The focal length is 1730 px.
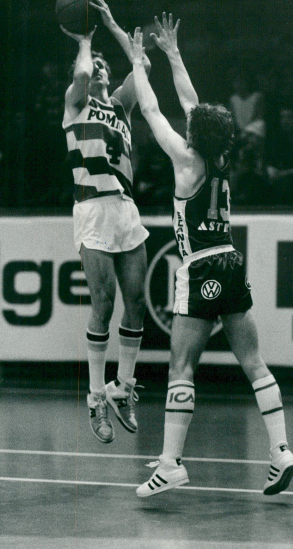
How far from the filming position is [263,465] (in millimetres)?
9263

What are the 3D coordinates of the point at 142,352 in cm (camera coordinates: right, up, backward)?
(-2, -33, -733)

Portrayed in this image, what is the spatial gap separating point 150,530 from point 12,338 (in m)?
2.02

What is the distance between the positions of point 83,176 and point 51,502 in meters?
1.58

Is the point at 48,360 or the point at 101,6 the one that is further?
the point at 48,360

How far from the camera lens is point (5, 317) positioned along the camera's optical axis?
8641mm

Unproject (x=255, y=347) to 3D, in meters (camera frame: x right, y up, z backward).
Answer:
(0.43, -0.29, -6.85)

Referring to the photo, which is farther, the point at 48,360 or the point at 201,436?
the point at 201,436

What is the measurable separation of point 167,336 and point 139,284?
3.20 metres

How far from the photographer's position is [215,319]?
6.82 meters

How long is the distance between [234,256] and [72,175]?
2.34 ft

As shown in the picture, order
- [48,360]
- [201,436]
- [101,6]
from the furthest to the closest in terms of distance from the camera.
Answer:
1. [201,436]
2. [48,360]
3. [101,6]

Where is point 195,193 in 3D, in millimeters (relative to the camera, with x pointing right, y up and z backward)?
(189, 310, -6616)

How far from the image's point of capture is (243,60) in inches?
377

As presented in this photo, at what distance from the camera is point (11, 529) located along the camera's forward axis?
6.89 meters

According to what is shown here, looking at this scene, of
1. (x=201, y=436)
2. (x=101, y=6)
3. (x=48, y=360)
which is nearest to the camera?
(x=101, y=6)

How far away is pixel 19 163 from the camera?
23.4 ft

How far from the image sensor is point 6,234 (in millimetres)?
7932

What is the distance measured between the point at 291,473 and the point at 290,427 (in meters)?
3.61

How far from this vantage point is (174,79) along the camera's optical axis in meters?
6.63

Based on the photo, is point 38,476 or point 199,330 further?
point 38,476

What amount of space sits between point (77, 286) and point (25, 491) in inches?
65.2

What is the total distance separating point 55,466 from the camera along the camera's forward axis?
8.36m
